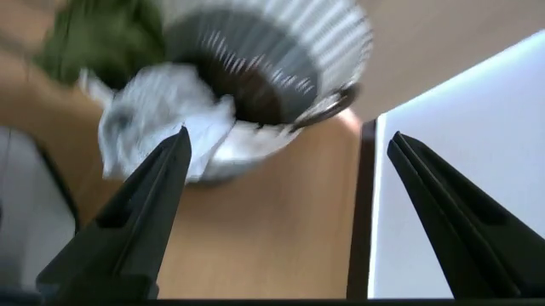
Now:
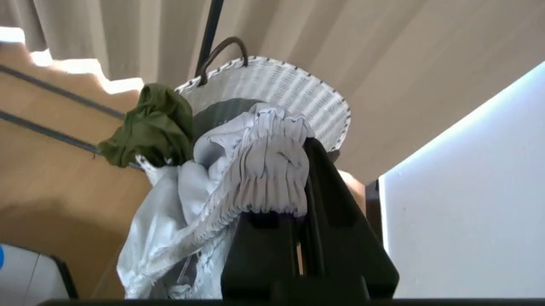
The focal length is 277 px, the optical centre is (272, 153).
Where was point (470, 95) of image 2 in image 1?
[508, 34]
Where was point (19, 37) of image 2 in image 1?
out of view
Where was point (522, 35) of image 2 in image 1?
out of view
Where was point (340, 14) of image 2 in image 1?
out of view
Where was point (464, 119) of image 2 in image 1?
[492, 63]
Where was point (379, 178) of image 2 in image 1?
[380, 115]
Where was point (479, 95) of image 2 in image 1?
[519, 35]
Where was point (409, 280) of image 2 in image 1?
[393, 226]
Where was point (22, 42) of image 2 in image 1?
out of view
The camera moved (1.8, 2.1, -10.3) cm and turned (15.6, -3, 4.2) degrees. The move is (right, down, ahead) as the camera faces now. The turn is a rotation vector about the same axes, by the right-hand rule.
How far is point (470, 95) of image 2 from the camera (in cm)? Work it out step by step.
Match in image 1: (508, 34)
Lens distortion: small
With the camera's turn undone = (508, 34) rotated by (-15.6, 3, -4.2) degrees = (506, 96)
Disparity in x = 506 - 470 = 36 px
Pixels from centre = 506 - 272 = 234 px
Depth = (focal length · move right - pixels from centre · move ahead) / disparity = (277 · 1.8 - 234 · (-10.3)) / 36 = (498.6 - (-2410.2)) / 36 = 2908.8 / 36 = 80.8 cm
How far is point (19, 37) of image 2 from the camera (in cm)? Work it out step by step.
Match in image 1: out of view, so can't triangulate
Depth by eye ≈ 89.8 cm
